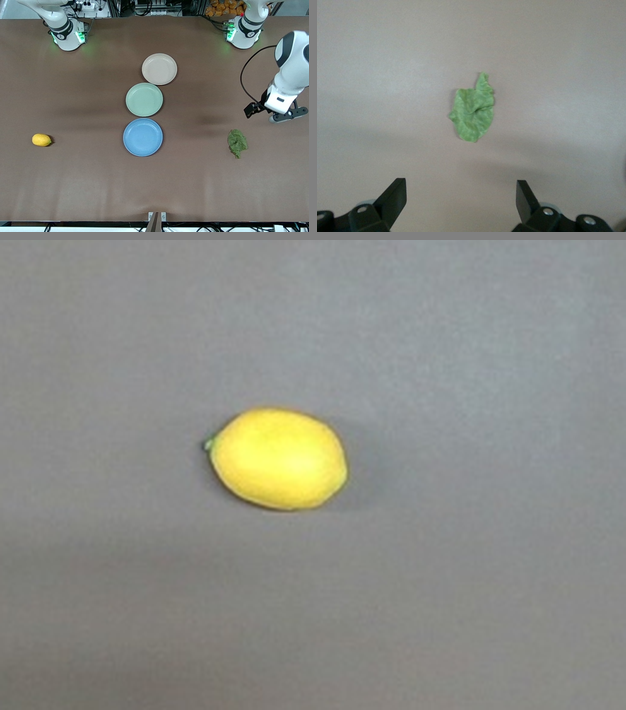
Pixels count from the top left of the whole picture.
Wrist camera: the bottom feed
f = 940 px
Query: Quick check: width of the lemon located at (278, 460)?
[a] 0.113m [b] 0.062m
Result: b
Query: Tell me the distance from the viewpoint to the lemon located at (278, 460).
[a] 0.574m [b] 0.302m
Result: a
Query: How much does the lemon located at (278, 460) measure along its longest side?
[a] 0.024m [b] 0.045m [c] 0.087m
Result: c
